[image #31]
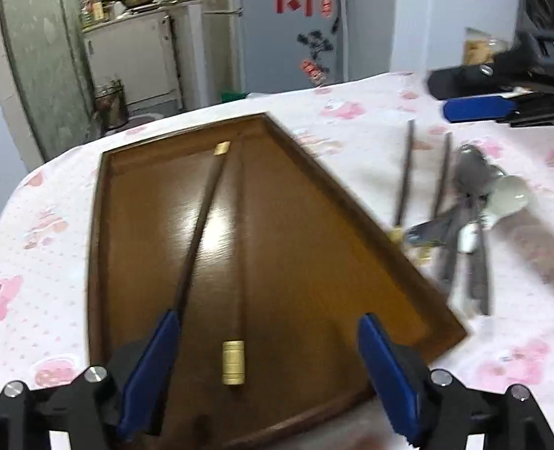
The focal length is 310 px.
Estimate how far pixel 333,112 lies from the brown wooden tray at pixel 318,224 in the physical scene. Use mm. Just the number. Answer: 230
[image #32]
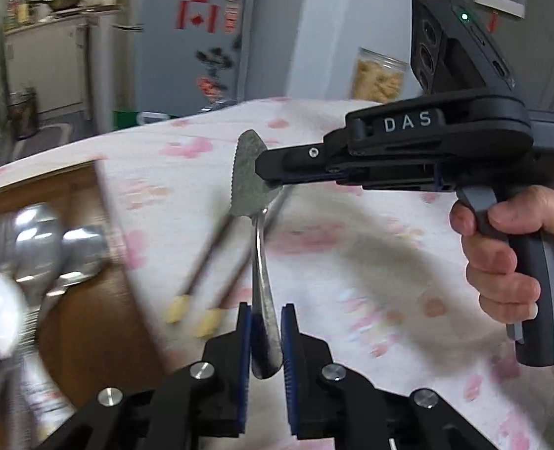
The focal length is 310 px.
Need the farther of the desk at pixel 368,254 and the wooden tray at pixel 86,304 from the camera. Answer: desk
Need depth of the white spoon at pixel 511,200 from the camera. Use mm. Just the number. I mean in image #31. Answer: 228
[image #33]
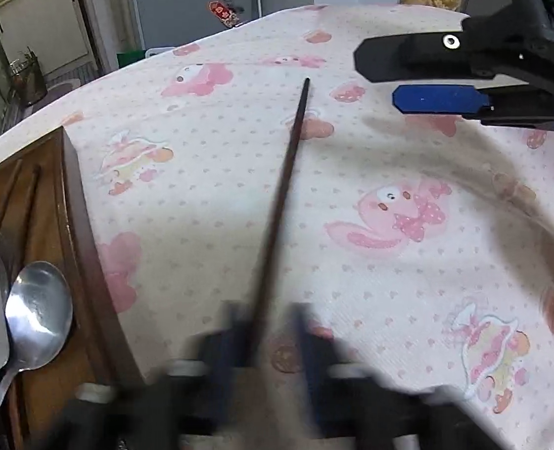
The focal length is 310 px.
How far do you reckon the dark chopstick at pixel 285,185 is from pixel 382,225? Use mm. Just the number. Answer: 58
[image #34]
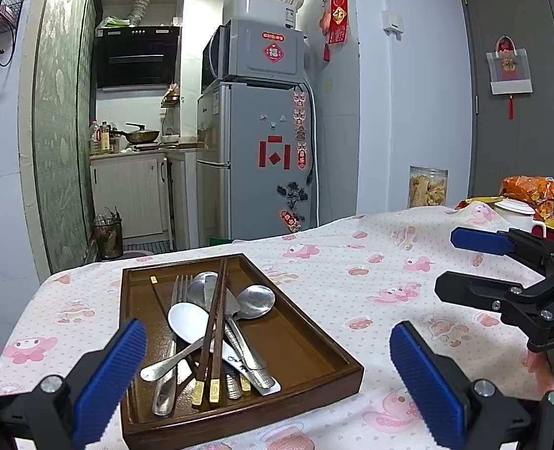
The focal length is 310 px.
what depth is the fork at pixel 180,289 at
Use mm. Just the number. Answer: 336
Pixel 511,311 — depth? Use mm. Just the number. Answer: 117
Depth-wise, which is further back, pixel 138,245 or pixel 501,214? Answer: pixel 138,245
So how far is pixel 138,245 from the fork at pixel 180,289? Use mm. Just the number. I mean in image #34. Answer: 2124
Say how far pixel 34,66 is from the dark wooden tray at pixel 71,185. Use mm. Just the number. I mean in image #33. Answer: 1949
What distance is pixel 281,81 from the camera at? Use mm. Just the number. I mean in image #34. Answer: 1104
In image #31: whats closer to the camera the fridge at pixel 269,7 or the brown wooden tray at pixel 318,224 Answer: brown wooden tray
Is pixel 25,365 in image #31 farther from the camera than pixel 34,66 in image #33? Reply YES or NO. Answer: NO
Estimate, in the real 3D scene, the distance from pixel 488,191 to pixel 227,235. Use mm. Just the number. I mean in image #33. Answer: 180
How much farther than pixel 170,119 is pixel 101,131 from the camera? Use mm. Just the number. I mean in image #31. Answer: 1331
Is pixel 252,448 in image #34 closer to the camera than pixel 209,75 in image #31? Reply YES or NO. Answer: YES
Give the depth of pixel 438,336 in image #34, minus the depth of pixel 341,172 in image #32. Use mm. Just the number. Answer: 117
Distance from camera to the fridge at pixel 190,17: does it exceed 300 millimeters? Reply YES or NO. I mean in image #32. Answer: YES
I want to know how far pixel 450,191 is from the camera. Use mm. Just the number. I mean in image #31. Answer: 253
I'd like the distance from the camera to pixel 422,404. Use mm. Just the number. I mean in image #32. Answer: 61
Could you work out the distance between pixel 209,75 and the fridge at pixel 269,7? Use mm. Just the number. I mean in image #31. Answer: 493
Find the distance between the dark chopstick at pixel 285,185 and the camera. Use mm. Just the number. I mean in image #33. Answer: 172
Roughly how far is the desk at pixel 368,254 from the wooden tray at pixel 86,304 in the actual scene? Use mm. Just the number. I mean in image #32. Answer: 238
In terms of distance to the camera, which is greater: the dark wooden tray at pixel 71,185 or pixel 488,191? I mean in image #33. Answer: pixel 488,191
